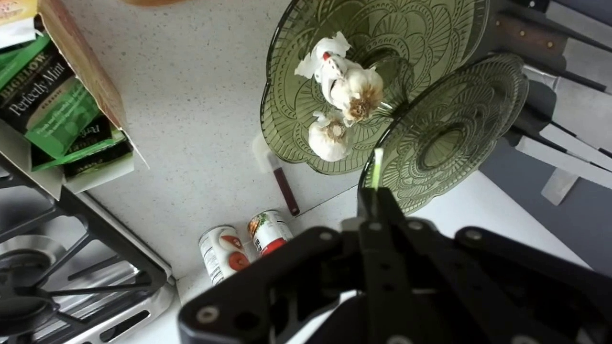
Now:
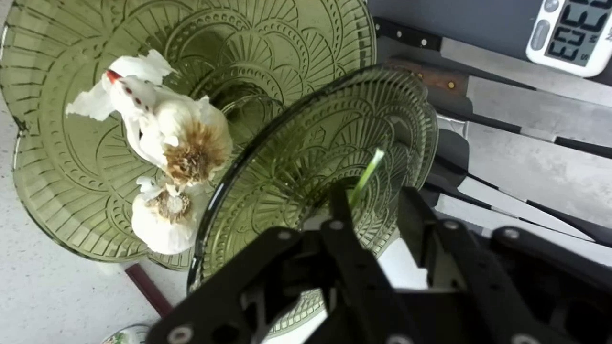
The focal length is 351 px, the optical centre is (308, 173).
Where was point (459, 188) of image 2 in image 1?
[540, 132]
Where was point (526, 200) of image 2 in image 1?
[598, 148]
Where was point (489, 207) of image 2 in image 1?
[565, 151]
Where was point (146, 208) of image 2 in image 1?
[319, 131]
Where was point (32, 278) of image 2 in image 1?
[223, 169]
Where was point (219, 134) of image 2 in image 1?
[378, 91]
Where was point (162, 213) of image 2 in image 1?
[330, 135]
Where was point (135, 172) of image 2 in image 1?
[311, 107]
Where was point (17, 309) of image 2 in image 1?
[213, 187]
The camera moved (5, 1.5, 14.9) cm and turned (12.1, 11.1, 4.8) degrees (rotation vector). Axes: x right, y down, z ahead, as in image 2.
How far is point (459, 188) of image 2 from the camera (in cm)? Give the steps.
Match in image 1: (540, 132)
Lens distortion: small
Corrected for the turn = (540, 132) rotated by (-12.1, -11.1, -4.8) degrees = (450, 192)
Shift in x = 450 - 459 = -9 px, too small to triangulate
Estimated depth: about 48.2 cm
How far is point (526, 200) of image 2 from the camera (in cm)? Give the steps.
Match in image 1: (598, 148)
Lens distortion: small
Corrected for the turn = (598, 148) rotated by (-12.1, -11.1, -4.8) degrees = (499, 202)
Shift in x = 499 - 526 = -27 px
Pixels from centre = 499 - 308 = 191 px
Depth = (focal length * move right - pixels from centre * move ahead) / shift = (351 * 5 - 191 * 14.9) / (-27) = (1755 - 2845.9) / (-27) = -1090.9 / (-27) = 40.4 cm
